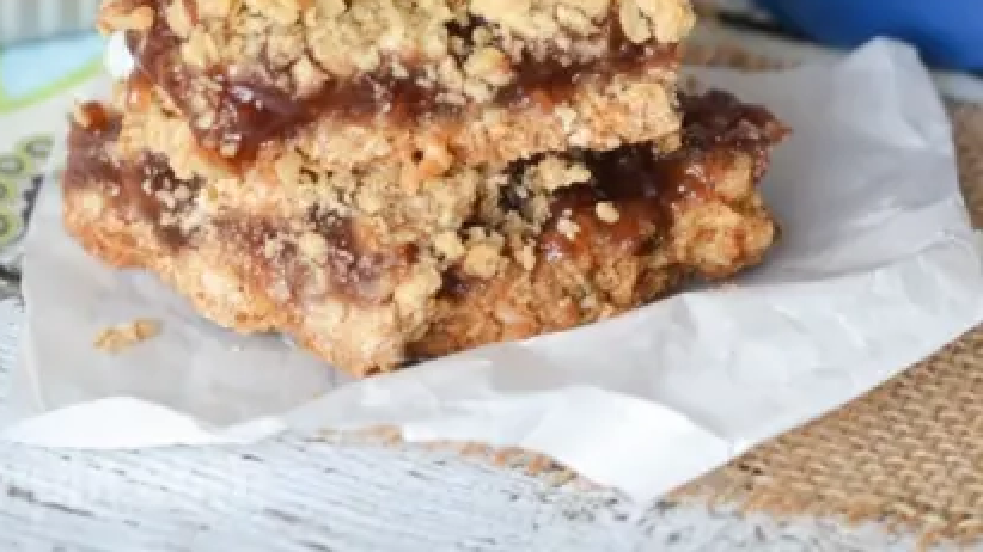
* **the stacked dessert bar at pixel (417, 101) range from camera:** 41.1 cm
